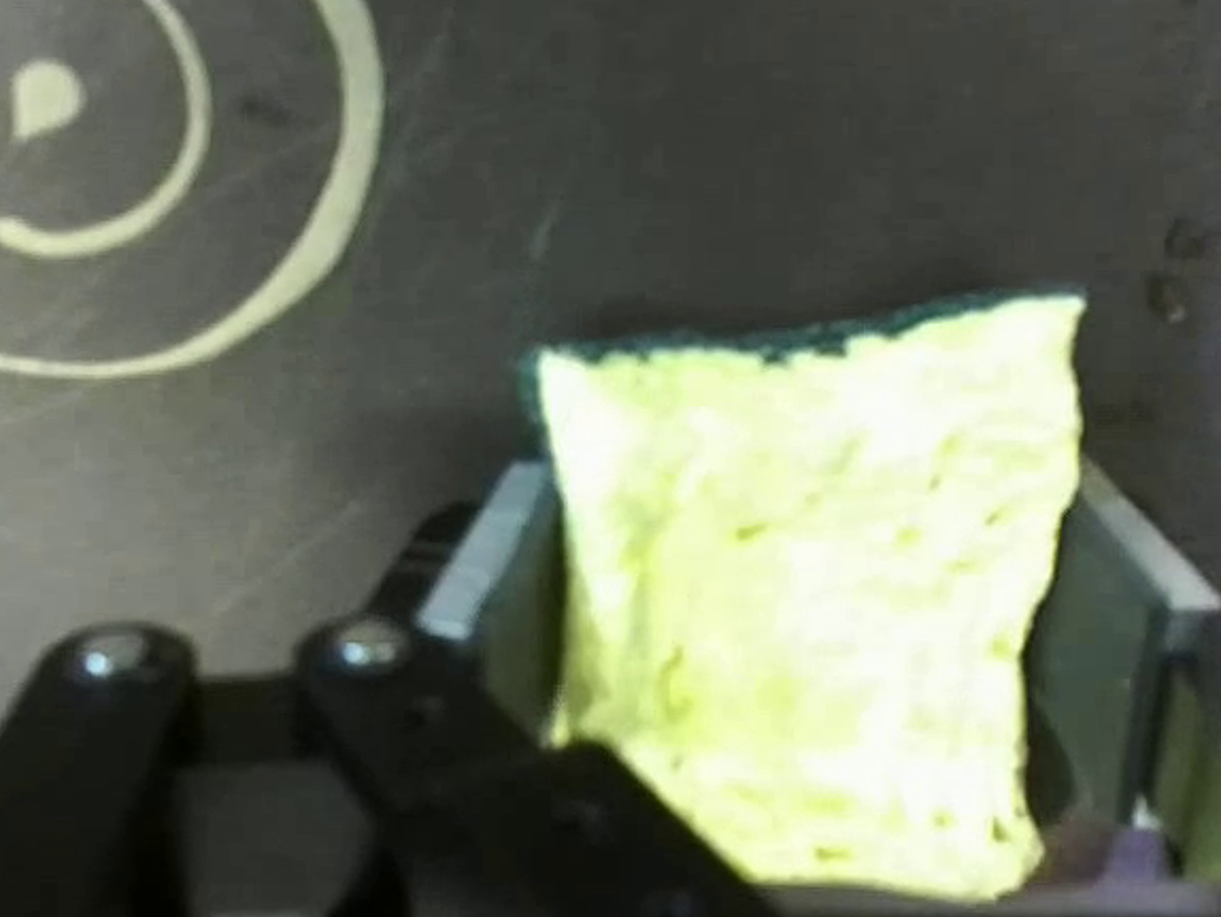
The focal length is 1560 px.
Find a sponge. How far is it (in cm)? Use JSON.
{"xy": [815, 590], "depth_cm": 14.8}
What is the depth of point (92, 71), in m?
0.142
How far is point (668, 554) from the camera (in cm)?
14.8
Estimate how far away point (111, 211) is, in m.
0.147
